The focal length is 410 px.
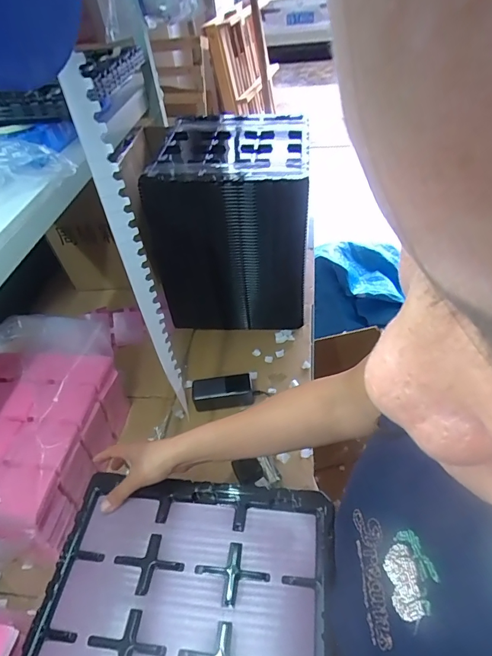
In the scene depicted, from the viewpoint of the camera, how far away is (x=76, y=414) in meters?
0.699

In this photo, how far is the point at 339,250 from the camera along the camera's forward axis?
1788 mm

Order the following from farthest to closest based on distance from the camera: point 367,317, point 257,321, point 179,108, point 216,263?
point 179,108, point 367,317, point 257,321, point 216,263

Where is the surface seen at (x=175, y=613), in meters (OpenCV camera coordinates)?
(-0.080, 0.321, 0.459)

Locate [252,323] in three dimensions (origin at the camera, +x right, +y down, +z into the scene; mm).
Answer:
(17, -11, 1002)

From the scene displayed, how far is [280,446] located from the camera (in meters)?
0.517

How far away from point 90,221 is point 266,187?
0.477 metres

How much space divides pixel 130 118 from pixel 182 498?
85.4 cm

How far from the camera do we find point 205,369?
945 mm

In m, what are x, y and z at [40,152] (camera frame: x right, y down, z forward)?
(-0.325, -0.278, 0.647)

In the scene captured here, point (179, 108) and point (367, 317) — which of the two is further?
point (179, 108)

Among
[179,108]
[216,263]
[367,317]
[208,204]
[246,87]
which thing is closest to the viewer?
[208,204]

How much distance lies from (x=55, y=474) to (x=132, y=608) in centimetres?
25.8

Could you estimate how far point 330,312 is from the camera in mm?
1584

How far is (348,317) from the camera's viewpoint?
1.594 metres

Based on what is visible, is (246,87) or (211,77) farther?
(246,87)

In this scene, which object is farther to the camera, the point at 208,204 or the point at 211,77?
the point at 211,77

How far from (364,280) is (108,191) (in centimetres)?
144.3

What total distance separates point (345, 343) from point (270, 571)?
90.7 centimetres

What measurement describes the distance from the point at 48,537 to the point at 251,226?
0.647 m

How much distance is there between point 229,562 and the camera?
1.613 ft

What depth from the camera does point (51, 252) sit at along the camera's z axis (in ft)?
3.543

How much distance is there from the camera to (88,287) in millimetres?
1149
